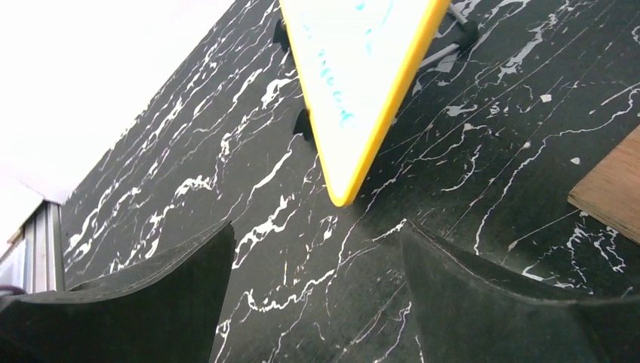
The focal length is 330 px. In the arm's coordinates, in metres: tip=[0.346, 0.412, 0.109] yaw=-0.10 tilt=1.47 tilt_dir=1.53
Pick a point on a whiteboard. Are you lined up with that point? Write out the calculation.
Whiteboard: pixel (354, 37)
Going straight down, the gripper lands at: (374, 276)
Gap right in the picture: about 0.037 m, after correcting for the viewing angle (in raw pixels, the point is left of the landing spot)
Gap up in the picture: about 0.102 m
Picture right, in the arm's axes = (cos(yaw), sin(yaw)) = (cos(-0.10), sin(-0.10)) = (0.995, -0.100)
Picture up, in the arm's axes = (-sin(yaw), cos(yaw)) = (0.100, 0.995)
Move = gap right * picture right + gap up * picture up = 0.037 * (0.995, -0.100) + 0.102 * (0.100, 0.995) = (0.047, 0.098) m
Target = tip + move = (0.346, 0.412) + (0.047, 0.098) = (0.393, 0.510) m
Distance to move = sqrt(0.047^2 + 0.098^2) = 0.109 m
Lined up (within 0.02 m)? 0.109 >= 0.02, so no
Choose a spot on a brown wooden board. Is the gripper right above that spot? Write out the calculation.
Brown wooden board: pixel (605, 194)
Going straight down, the gripper lands at: (374, 276)
Gap right in the picture: about 0.130 m
Gap up in the picture: about 0.016 m
Picture right, in the arm's axes = (cos(yaw), sin(yaw)) = (cos(-0.10), sin(-0.10)) = (0.995, -0.100)
Picture up, in the arm's axes = (-sin(yaw), cos(yaw)) = (0.100, 0.995)
Move = gap right * picture right + gap up * picture up = 0.130 * (0.995, -0.100) + 0.016 * (0.100, 0.995) = (0.131, 0.003) m
Target = tip + move = (0.346, 0.412) + (0.131, 0.003) = (0.477, 0.415) m
Distance to move = sqrt(0.131^2 + 0.003^2) = 0.131 m
Lined up (within 0.02 m)? 0.131 >= 0.02, so no
